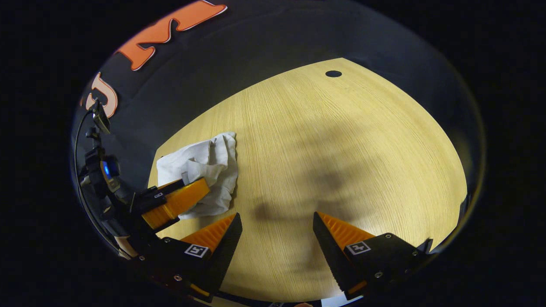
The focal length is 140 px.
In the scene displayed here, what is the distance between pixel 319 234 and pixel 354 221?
0.10 m

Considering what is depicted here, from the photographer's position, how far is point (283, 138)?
301 millimetres

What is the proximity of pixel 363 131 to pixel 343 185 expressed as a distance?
12.5 centimetres

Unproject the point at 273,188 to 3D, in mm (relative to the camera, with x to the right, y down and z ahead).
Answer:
(2, 74, 250)

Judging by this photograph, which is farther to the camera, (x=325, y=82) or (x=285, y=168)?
(x=325, y=82)

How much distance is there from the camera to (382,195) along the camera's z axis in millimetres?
161

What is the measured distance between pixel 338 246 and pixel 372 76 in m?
0.48

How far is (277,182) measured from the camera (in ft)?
0.83

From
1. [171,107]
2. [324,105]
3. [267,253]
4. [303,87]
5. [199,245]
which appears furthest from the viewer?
[171,107]

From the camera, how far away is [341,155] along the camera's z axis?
0.23m

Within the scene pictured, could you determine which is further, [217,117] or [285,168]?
[217,117]

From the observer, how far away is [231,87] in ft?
1.57

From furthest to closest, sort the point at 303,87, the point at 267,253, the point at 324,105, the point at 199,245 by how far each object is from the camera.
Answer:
the point at 303,87 → the point at 324,105 → the point at 267,253 → the point at 199,245

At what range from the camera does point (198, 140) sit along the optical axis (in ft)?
1.52

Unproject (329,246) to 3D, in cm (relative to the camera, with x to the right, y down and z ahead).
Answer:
(4.6, 8.4, 8.1)

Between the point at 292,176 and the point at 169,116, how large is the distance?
2.059 feet

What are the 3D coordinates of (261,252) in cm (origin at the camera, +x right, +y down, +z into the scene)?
(-2.2, 20.2, 19.1)

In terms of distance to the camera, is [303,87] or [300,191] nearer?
[300,191]

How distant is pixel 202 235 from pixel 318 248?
177 millimetres

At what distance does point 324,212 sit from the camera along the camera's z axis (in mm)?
190

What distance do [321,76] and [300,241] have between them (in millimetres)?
489

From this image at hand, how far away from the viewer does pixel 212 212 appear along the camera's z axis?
261mm

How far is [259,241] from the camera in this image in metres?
0.20
